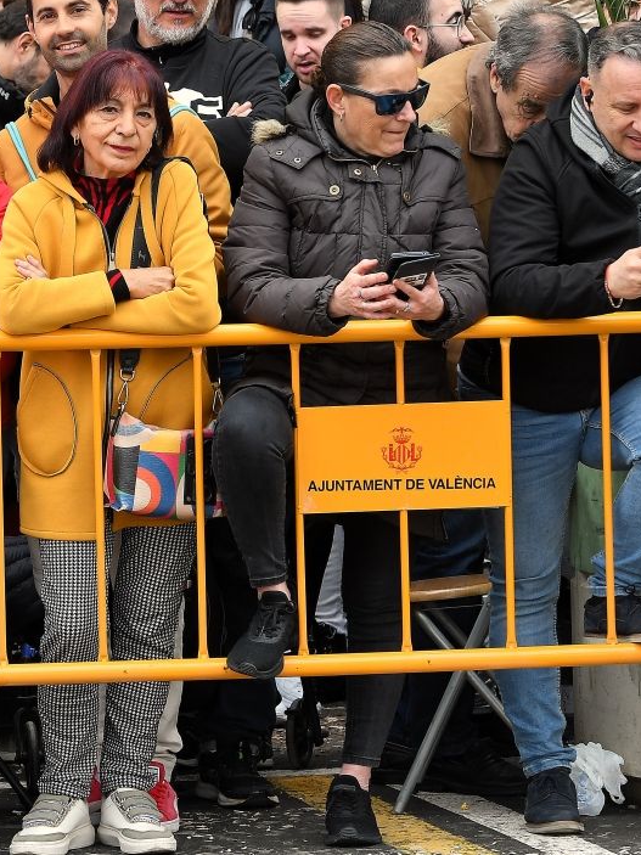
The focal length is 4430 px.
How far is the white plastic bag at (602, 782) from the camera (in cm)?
1195.7
